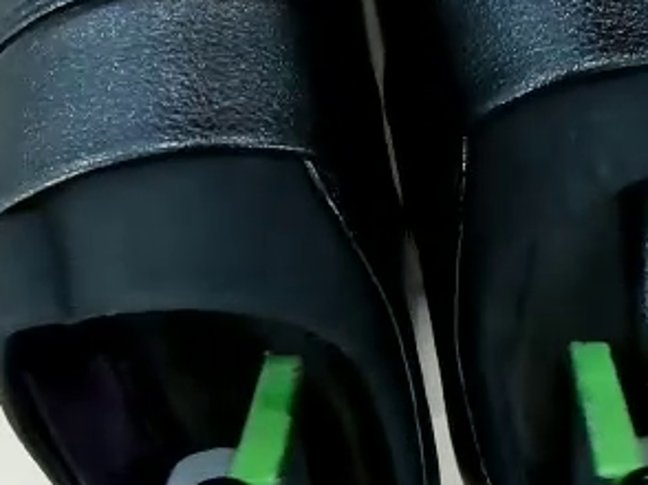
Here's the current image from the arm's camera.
From the camera's point of view, is point (45,292) more than 0.2 m away?
Answer:
no
From the camera's point of view, is point (117,402) more than 0.2 m away?
Answer:
no
From the camera's point of view, is point (514,461) more than 0.05 m away?
Answer:
yes
From the camera's point of view, is point (602,18) more than 0.23 m away?
Answer:
no
From the camera's point of view, is point (73,483) more than 0.072 m away?
Answer:
yes
